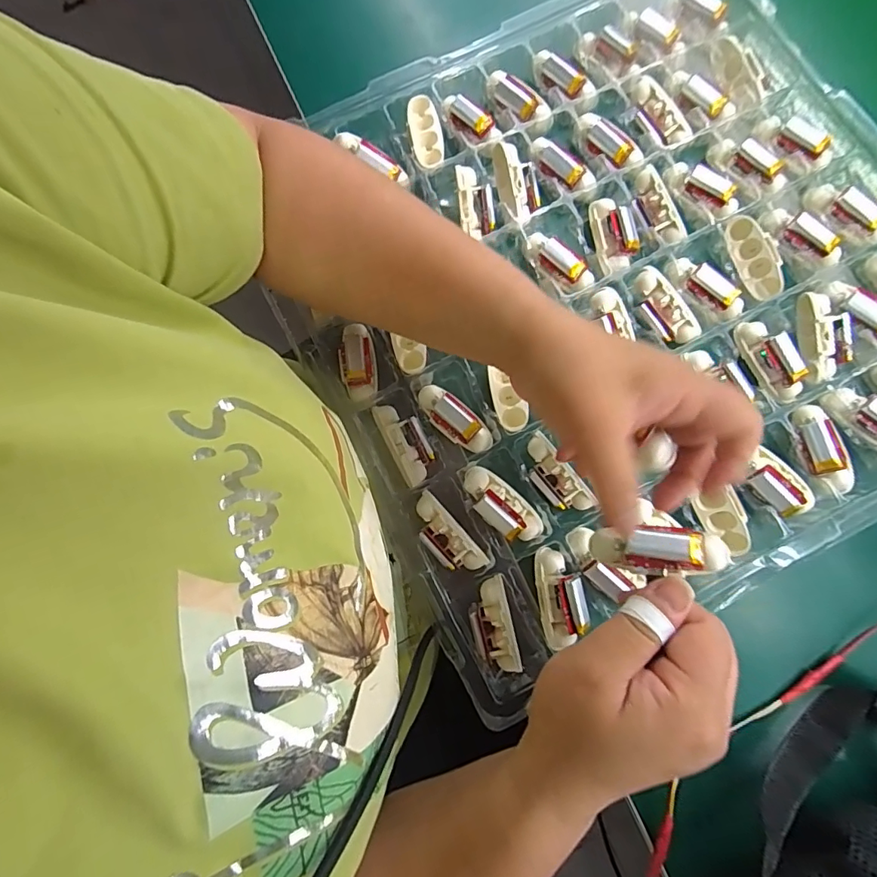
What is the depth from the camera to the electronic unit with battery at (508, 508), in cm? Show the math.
Opposite edges: (464, 470), (536, 538)
Real size across the view ~ 6.9 cm
Apparent size = sqrt((536 - 464)**2 + (538 - 470)**2) = 99 px
Focal length ~ 480 px
Depth = focal length * real size / apparent size = 480 * 6.9 / 99 = 33.5 cm
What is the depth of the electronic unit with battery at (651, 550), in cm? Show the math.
Opposite edges: (589, 549), (728, 549)
Real size across the view ~ 7.1 cm
Apparent size = 728 - 589 = 139 px
Depth = focal length * real size / apparent size = 480 * 7.1 / 139 = 24.5 cm
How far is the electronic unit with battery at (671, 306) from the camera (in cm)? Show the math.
Opposite edges: (637, 274), (692, 341)
Real size across the view ~ 6.4 cm
Apparent size = sqrt((692 - 637)**2 + (341 - 274)**2) = 87 px
Depth = focal length * real size / apparent size = 480 * 6.4 / 87 = 35.3 cm
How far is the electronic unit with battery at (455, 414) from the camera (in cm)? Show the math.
Opposite edges: (420, 389), (487, 450)
Real size across the view ~ 6.6 cm
Apparent size = sqrt((487 - 420)**2 + (450 - 389)**2) = 91 px
Depth = focal length * real size / apparent size = 480 * 6.6 / 91 = 34.8 cm
